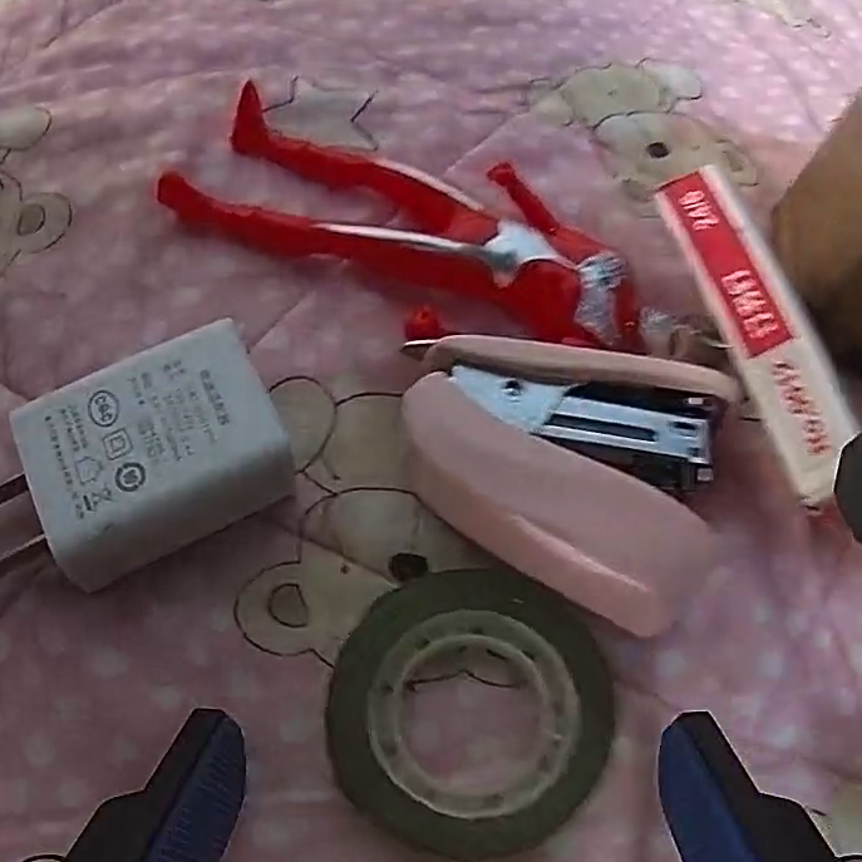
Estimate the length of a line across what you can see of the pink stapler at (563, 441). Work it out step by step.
Actual size: about 4.1 cm
Edges: (540, 581), (579, 348)
Size in the image = sqrt((579 - 540)^2 + (581 - 348)^2) = 236 px
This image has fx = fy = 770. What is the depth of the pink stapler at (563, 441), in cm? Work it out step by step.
Depth = focal length * actual size / size in the image = 770 * 4.1 / 236 = 13.4 cm
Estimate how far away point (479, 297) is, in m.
0.147
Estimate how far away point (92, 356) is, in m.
0.136
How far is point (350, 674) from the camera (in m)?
0.122
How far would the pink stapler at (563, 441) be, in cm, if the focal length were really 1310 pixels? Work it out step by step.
Depth = focal length * actual size / size in the image = 1310 * 4.1 / 236 = 22.8 cm
